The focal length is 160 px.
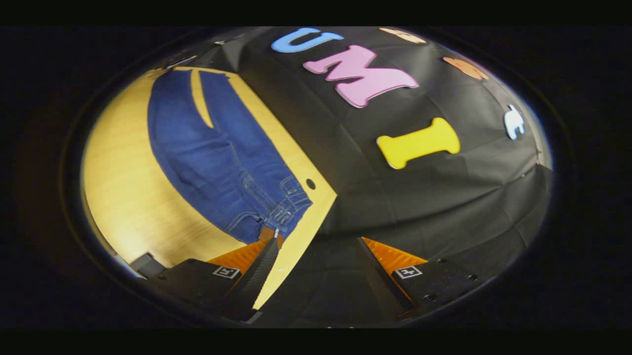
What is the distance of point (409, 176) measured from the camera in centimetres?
55.4

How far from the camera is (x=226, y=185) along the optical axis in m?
0.314

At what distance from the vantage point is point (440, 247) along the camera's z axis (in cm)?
45.7

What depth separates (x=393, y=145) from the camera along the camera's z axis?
538 mm

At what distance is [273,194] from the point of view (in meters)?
0.419

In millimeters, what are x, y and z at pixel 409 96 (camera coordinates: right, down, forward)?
(342, -356, 429)

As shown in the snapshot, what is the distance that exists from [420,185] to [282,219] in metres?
0.542

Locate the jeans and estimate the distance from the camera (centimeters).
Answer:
[207,148], 30.3 centimeters

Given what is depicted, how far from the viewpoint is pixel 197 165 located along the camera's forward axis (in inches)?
10.49

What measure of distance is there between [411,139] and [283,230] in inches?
22.03

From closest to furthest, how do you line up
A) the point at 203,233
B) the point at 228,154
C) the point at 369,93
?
1. the point at 203,233
2. the point at 228,154
3. the point at 369,93

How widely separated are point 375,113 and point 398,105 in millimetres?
103

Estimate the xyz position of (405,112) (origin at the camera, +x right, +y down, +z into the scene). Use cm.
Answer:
(32.8, -29.1, 46.8)

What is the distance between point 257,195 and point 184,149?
0.224 metres

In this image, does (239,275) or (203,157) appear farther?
(203,157)

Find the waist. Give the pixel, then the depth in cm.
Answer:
[289,202], 44.8 cm

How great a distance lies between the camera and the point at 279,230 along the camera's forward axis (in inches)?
14.50

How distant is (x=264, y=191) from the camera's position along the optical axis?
15.71 inches

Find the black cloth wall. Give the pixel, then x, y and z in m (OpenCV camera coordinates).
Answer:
(419,197), at (0.431, 0.076, 0.556)

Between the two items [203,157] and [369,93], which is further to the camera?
[369,93]
